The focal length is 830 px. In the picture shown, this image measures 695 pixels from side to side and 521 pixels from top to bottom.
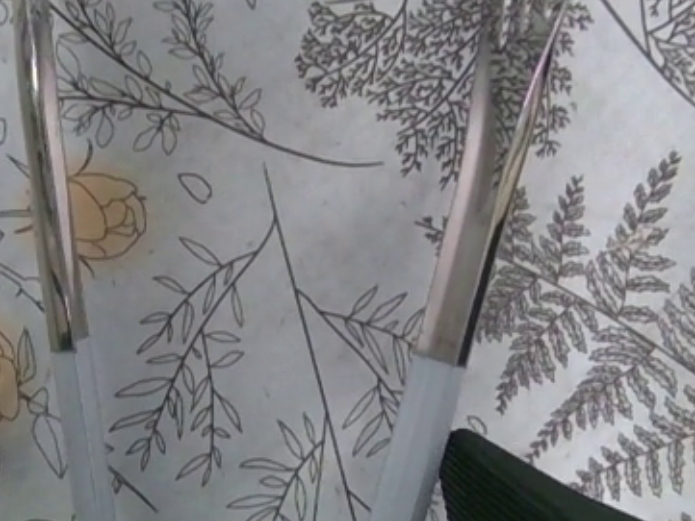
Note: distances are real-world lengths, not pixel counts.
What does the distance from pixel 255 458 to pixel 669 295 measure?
8.9 cm

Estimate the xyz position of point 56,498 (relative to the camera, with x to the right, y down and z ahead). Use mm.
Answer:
(-54, 44, 144)

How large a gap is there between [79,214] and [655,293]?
11.4 centimetres

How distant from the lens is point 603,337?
6.74 inches

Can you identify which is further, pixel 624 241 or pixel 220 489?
pixel 624 241

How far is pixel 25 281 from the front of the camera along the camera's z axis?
0.145 metres

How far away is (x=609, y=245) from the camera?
0.565 ft

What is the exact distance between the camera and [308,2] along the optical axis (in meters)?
0.160

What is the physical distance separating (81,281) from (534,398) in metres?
0.090

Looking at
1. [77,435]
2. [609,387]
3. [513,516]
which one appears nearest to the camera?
[513,516]

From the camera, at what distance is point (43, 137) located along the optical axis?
147 millimetres

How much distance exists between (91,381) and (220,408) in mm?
25

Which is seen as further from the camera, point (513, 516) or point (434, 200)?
point (434, 200)

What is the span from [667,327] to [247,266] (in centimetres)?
8.5

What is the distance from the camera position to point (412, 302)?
16.2 centimetres

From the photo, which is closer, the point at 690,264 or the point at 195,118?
the point at 195,118

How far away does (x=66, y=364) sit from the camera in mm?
146

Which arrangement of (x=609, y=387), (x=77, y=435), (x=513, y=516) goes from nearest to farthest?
1. (x=513, y=516)
2. (x=77, y=435)
3. (x=609, y=387)

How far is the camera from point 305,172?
0.519 feet

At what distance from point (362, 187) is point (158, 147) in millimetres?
39

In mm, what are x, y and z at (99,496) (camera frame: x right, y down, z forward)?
(-46, 44, 146)

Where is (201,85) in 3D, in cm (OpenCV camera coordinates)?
(-2.7, -3.2, 15.4)

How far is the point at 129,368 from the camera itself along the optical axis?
0.149m
